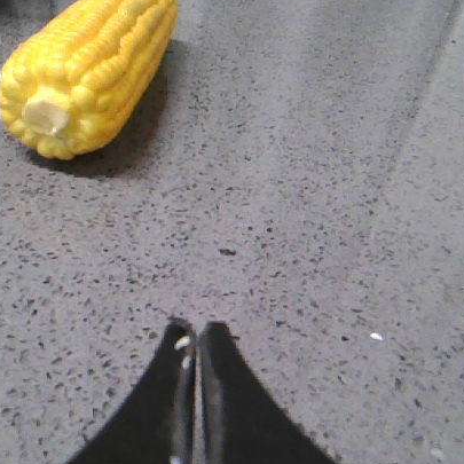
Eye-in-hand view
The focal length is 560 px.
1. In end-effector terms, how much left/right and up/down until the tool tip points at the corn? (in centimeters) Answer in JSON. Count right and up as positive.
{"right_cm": -4.5, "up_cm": 4.2}
